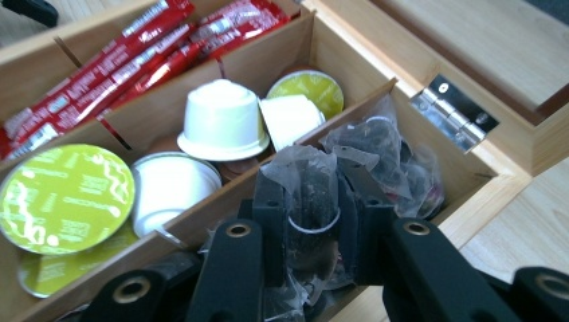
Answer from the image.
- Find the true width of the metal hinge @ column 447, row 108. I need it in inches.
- Looks like 0.8 in.
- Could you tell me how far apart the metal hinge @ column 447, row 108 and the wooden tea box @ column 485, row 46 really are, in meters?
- Estimated: 0.181 m.
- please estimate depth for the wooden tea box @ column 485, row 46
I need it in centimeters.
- 27.4 cm from the camera.
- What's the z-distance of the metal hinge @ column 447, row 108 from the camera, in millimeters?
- Estimated at 151 mm.
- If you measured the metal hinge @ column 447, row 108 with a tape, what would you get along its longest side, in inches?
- 1.5 in, roughly.
